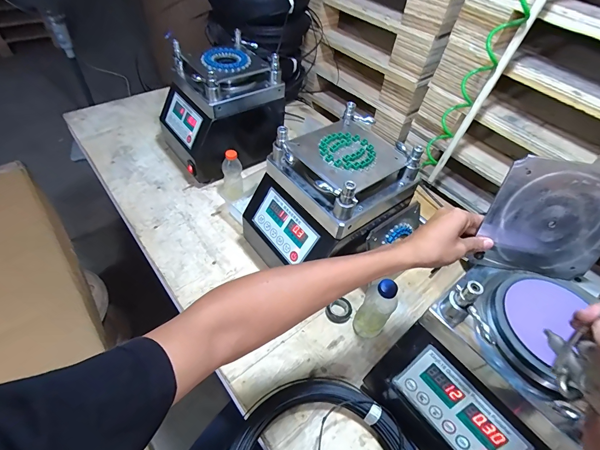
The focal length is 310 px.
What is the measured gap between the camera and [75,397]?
202 mm

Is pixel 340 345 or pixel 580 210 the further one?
pixel 340 345

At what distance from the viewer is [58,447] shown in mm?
181

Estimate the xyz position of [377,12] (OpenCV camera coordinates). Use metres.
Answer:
(0.239, -0.654, 0.965)

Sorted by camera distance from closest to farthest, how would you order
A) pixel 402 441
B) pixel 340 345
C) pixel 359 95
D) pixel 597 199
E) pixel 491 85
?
pixel 597 199 → pixel 402 441 → pixel 340 345 → pixel 491 85 → pixel 359 95

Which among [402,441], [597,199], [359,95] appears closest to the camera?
[597,199]

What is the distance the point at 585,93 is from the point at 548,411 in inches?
26.07

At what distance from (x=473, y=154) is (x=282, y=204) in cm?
65.0

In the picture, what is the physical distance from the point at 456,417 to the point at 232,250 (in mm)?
543

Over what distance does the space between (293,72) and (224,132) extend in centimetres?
45.8

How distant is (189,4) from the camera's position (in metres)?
1.266

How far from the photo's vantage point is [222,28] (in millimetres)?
1057

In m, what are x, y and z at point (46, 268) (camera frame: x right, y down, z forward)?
(-0.711, 0.122, 0.879)

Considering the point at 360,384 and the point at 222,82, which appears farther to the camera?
the point at 222,82

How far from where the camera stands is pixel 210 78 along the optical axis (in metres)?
0.692

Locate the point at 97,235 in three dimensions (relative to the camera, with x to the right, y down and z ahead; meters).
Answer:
(-1.000, 0.053, 1.547)

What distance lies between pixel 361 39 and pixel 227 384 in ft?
3.896

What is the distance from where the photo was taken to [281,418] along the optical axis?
532 millimetres

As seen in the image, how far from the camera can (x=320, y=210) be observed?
543mm

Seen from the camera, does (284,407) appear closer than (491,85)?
Yes

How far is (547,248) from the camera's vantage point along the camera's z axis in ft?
1.452

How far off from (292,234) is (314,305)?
254mm

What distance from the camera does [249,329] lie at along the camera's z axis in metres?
0.321
